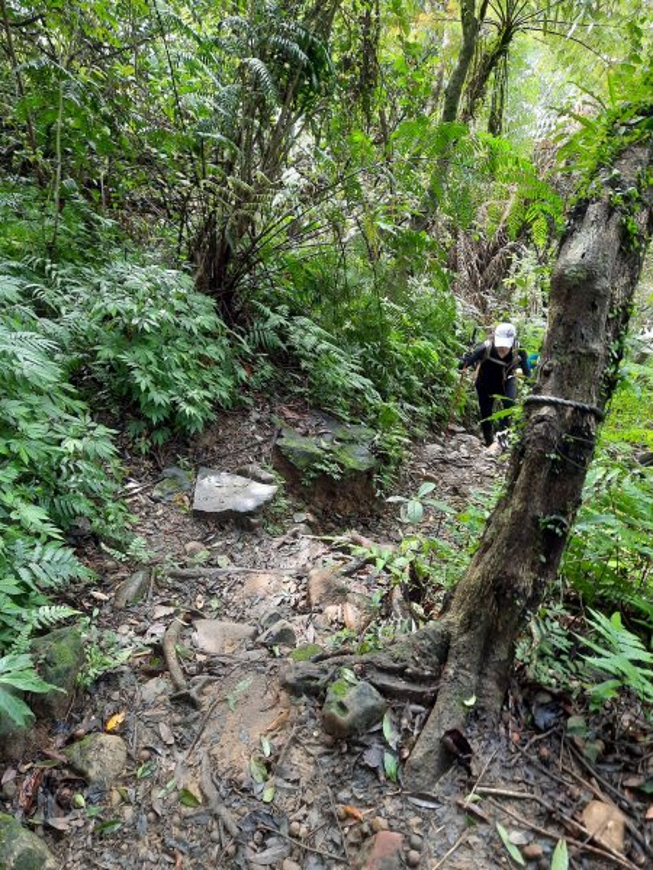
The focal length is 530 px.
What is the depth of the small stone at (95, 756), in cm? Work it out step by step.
Edges: (65, 756), (127, 756)
Actual size ≈ 24.0 cm
Size in pixels = 127 - 65 = 62 px
Depth = focal length × actual size / size in pixels = 530 × 24.0 / 62 = 205.2 cm
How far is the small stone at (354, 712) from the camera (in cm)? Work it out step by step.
Edges: (322, 708), (387, 708)
Actual size ≈ 23.3 cm
Size in pixels = 387 - 322 = 65 px
Depth = focal length × actual size / size in pixels = 530 × 23.3 / 65 = 190.0 cm
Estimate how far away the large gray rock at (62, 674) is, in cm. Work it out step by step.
Edges: (57, 629), (58, 720)
Actual size ≈ 37.2 cm
Size in pixels = √((58 - 57)² + (720 - 629)²) = 91 px
Depth = focal length × actual size / size in pixels = 530 × 37.2 / 91 = 216.7 cm
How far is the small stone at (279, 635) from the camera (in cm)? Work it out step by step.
Edges: (258, 637), (296, 637)
Actual size ≈ 18.9 cm
Size in pixels = 296 - 258 = 38 px
Depth = focal length × actual size / size in pixels = 530 × 18.9 / 38 = 263.6 cm
